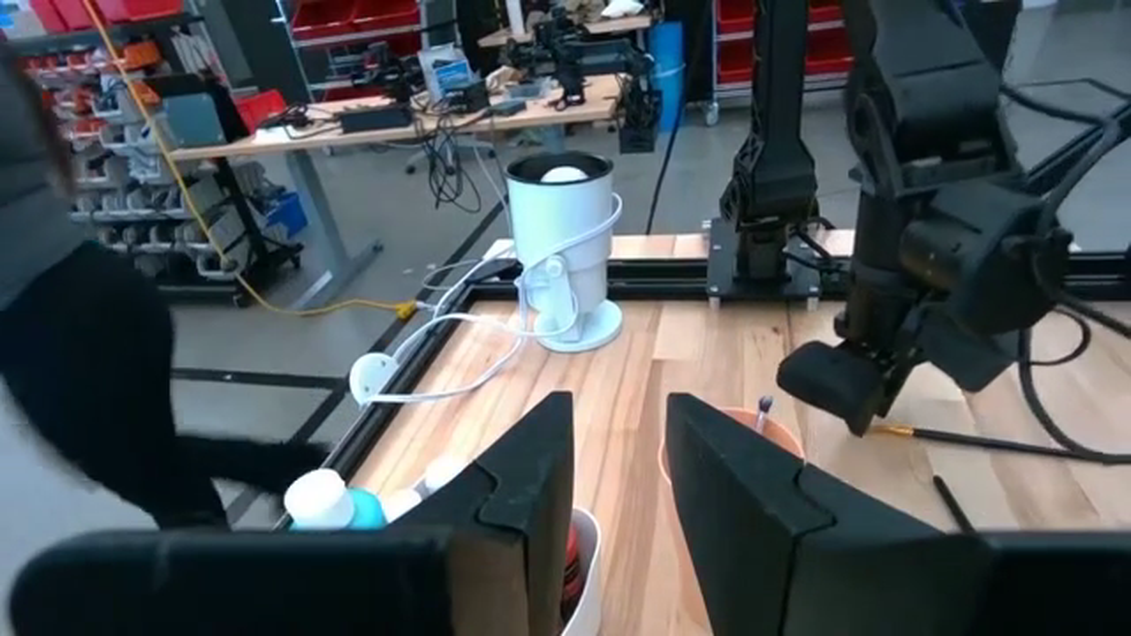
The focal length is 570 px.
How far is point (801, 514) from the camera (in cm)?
6.1
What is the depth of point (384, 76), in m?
2.087
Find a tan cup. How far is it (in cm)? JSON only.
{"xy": [690, 610], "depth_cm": 36.8}
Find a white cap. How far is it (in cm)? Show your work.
Location: (315, 500)
Edges: (290, 515), (347, 492)
Apparent span = sqrt((347 - 290)^2 + (515 - 492)^2) = 61 px
Real span ≈ 2.8 cm
Distance from the camera = focal length * real span / apparent span = 570 * 2.8 / 61 = 26.2 cm
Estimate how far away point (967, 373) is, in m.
0.374
